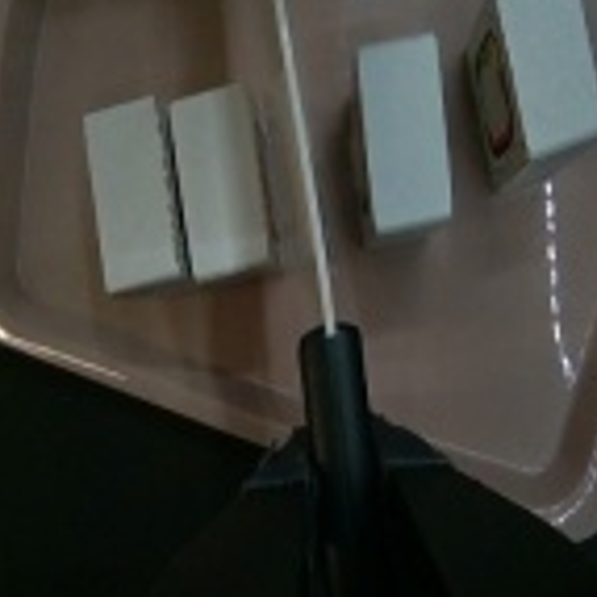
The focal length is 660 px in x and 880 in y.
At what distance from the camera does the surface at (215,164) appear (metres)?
0.19 m.
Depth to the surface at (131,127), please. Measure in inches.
7 in.
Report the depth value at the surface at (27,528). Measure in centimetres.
21 cm.
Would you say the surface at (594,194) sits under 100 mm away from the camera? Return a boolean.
False
